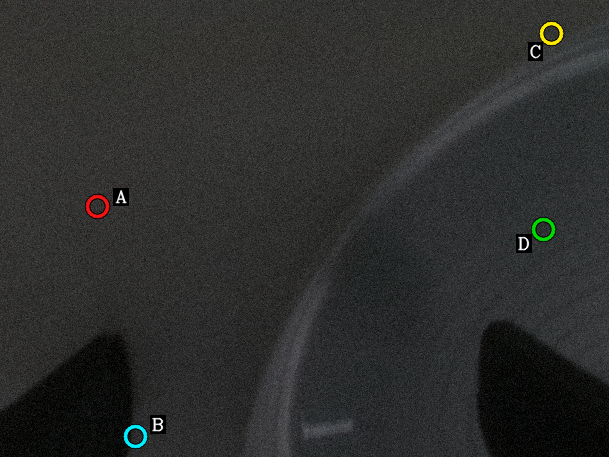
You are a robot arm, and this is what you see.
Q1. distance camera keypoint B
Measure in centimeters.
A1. 13

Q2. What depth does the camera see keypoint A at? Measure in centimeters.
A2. 11

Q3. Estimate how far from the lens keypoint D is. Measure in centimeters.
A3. 13

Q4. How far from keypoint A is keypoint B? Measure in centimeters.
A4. 5

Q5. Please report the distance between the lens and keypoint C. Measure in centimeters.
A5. 12

